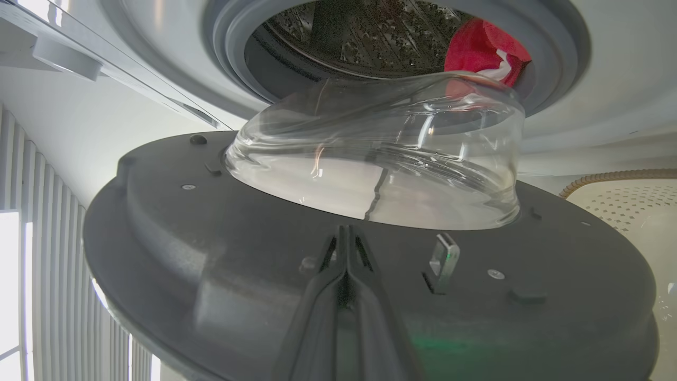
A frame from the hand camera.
Query: Report the point-to-point distance between pixel [592, 75] and pixel [226, 42]. Give it in cm. Just the number.
Result: 25.6
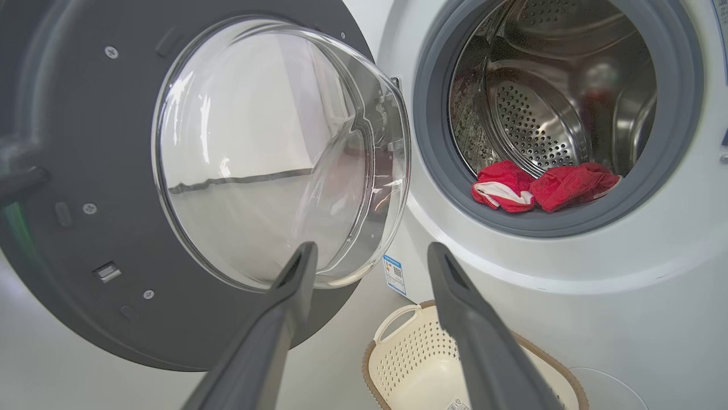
Query: Report the point-to-point distance between pixel [416, 257] and the small blue label @ [395, 273]. Give it in cm. Just the number.
Result: 12.1
